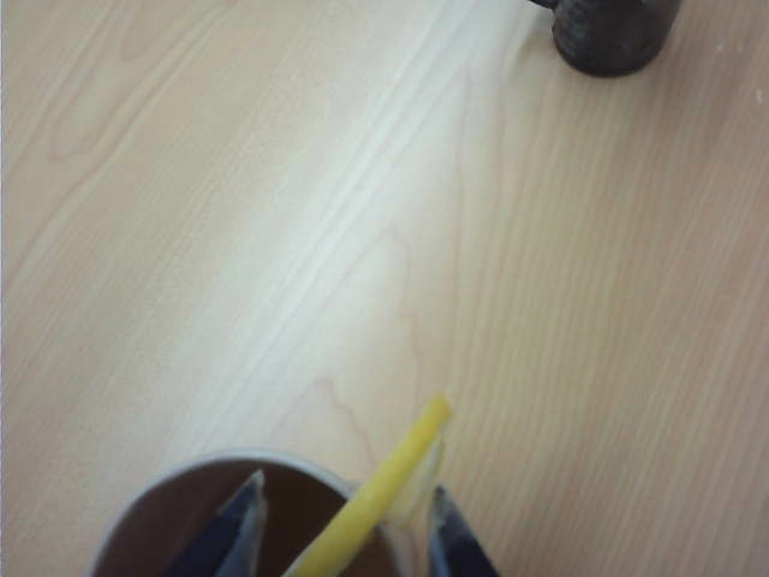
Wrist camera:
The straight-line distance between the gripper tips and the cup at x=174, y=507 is 6.1cm.
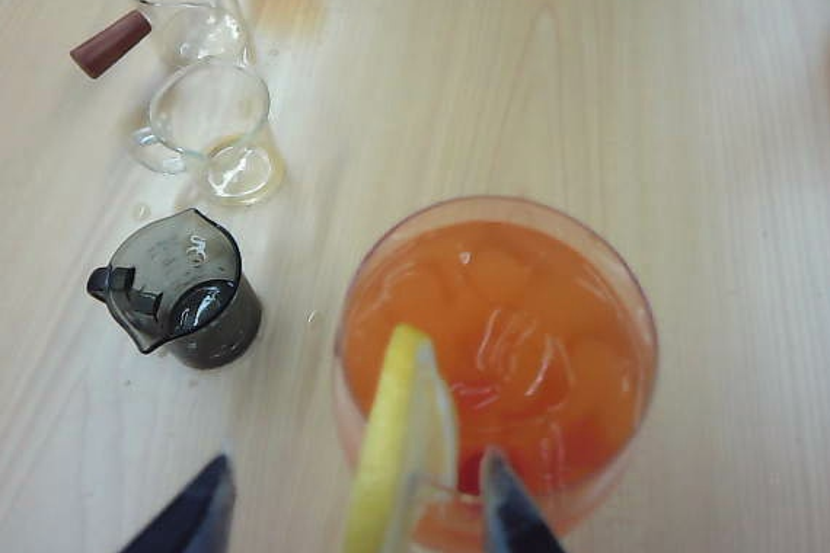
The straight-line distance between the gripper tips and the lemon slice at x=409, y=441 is 1.2cm.
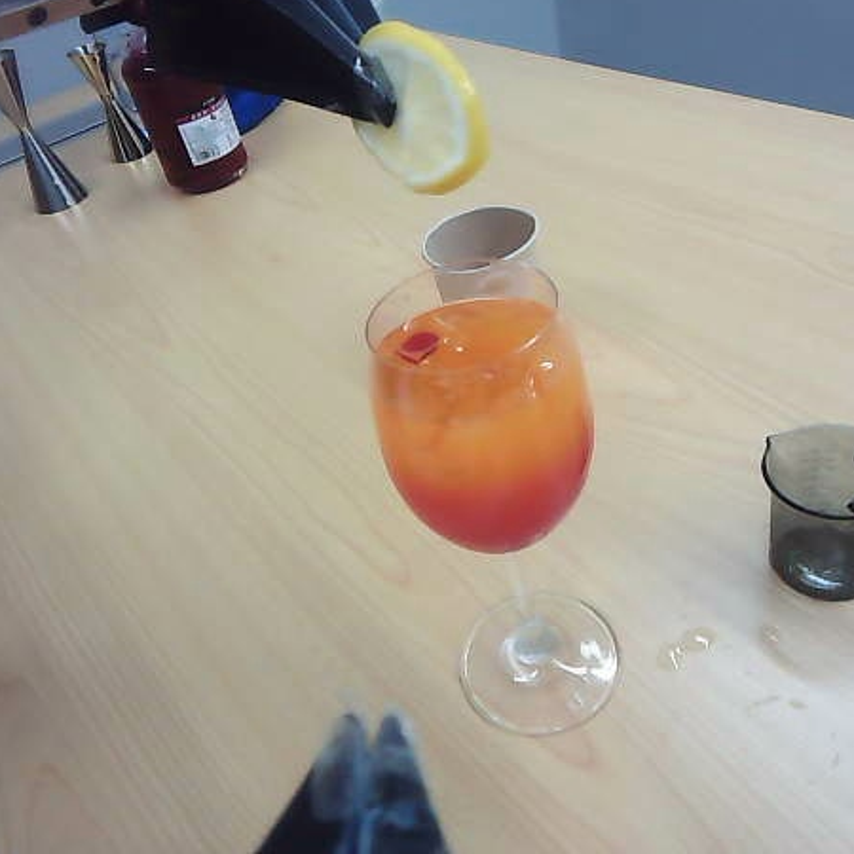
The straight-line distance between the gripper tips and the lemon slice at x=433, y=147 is 19.9cm.
